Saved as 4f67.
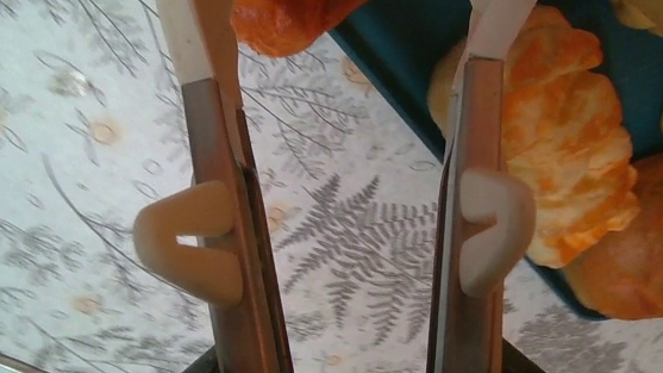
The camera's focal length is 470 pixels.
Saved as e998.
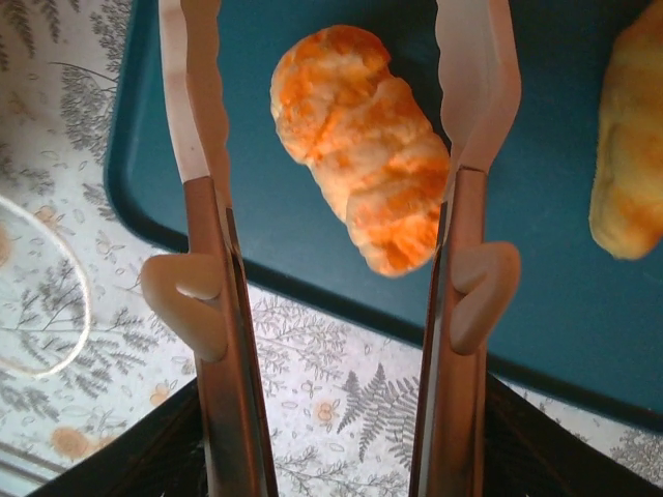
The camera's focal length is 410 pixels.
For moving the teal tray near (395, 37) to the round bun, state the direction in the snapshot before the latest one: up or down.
down

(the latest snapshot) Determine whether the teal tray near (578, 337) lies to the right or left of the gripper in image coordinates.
right

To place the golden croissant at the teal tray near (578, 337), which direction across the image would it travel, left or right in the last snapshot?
right

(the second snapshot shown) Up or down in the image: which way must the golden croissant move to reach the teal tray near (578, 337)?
down

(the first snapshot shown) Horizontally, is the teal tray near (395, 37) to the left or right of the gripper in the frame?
right

